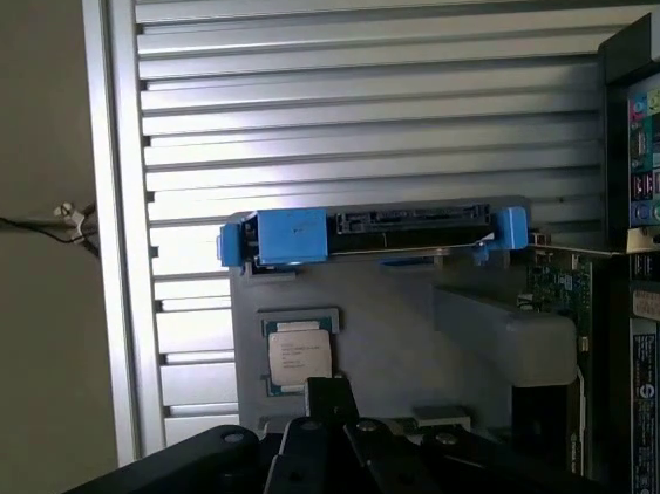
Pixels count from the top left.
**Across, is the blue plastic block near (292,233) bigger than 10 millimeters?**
yes

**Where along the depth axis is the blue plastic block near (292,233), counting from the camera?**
171 millimeters

